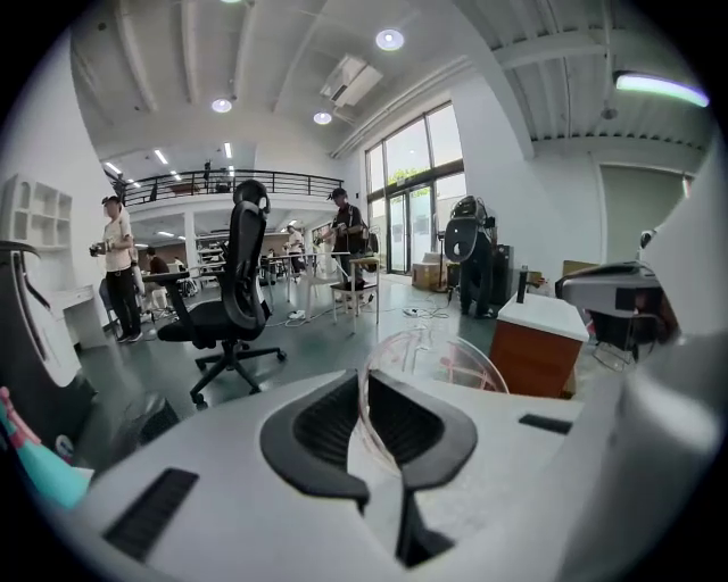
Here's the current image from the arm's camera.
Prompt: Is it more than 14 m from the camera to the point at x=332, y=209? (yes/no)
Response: no

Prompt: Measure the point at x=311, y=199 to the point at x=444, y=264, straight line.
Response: 4.86 m

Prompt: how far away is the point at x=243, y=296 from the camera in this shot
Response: 0.81 m

